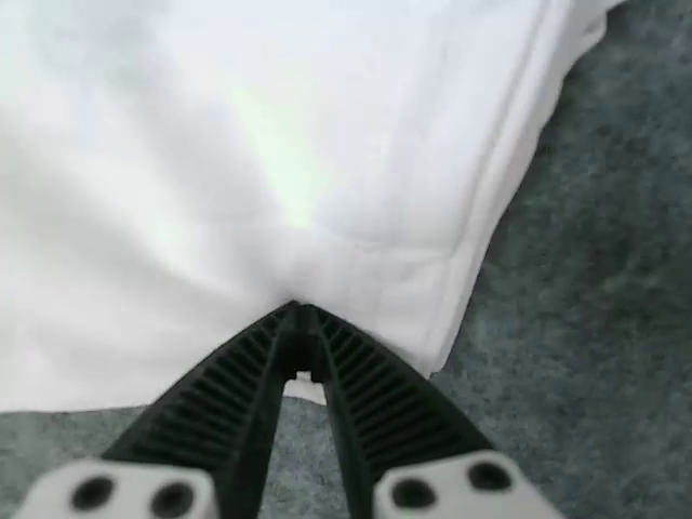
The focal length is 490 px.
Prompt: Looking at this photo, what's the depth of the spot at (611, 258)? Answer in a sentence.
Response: It's roughly 11.4 centimeters from the lens.

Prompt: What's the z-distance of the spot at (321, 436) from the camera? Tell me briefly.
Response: Approximately 14.6 centimeters.

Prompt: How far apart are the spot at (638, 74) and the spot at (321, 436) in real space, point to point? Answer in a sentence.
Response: The distance is about 12.1 centimeters.

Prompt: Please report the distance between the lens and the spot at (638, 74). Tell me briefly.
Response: About 9.6 centimeters.

